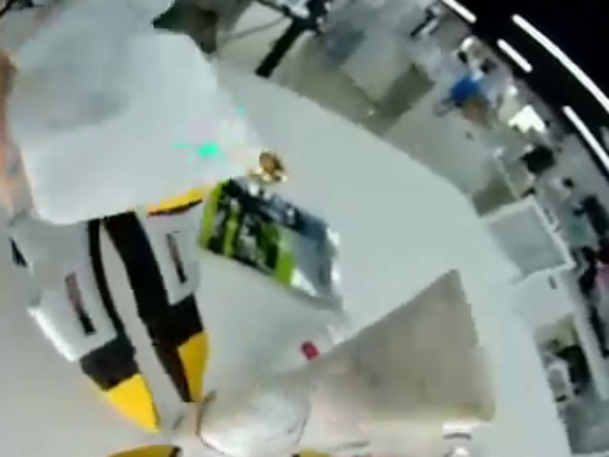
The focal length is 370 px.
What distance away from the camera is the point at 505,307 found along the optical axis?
0.755 m

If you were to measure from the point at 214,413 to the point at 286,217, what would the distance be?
27.9 centimetres

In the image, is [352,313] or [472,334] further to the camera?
[352,313]

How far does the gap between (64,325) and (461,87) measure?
310.1cm

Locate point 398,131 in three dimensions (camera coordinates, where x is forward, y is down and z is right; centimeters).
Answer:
(294.5, -80.1, 77.9)

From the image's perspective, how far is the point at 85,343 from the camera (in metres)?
0.130

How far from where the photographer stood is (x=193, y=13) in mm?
2088

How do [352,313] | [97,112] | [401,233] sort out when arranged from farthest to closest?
[401,233]
[352,313]
[97,112]

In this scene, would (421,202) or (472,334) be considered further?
(421,202)

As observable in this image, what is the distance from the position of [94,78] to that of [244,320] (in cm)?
24.3

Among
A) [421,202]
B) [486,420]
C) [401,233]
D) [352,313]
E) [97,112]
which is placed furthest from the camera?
[421,202]

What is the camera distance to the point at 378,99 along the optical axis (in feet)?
11.558

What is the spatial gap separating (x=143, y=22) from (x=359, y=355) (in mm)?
144

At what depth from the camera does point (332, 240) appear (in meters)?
0.434

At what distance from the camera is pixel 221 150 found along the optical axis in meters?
0.103

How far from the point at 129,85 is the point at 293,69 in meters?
3.121

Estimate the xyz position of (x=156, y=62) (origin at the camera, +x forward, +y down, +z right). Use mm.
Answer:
(86, -45, -36)

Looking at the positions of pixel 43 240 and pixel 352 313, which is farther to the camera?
pixel 352 313

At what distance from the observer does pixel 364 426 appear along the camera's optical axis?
0.432ft

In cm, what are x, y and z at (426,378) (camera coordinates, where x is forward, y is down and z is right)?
(12.3, 5.2, 4.6)

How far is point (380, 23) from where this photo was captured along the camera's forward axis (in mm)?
3361

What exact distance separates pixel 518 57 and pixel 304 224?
15.928 ft

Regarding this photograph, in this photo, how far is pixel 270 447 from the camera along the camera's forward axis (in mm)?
128
